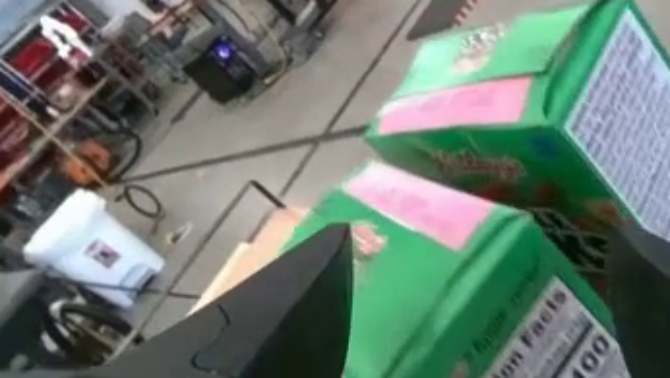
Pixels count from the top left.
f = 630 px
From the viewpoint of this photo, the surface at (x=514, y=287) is 4.5 inches away.
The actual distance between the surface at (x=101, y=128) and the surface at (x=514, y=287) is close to 219.0 inches.
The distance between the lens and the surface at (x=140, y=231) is 160.7 inches.
